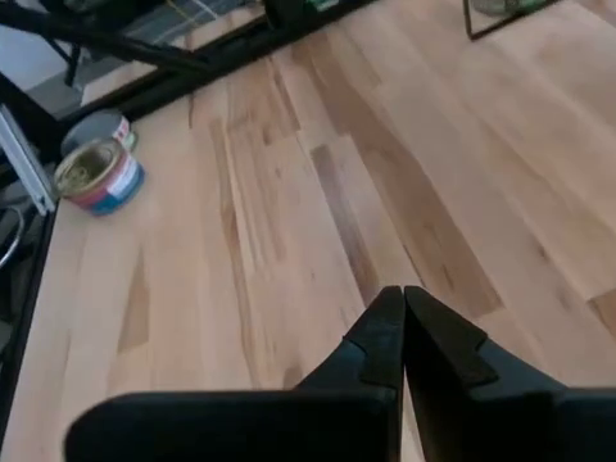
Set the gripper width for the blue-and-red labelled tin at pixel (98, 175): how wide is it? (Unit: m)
0.076
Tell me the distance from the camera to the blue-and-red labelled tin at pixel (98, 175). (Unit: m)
0.451
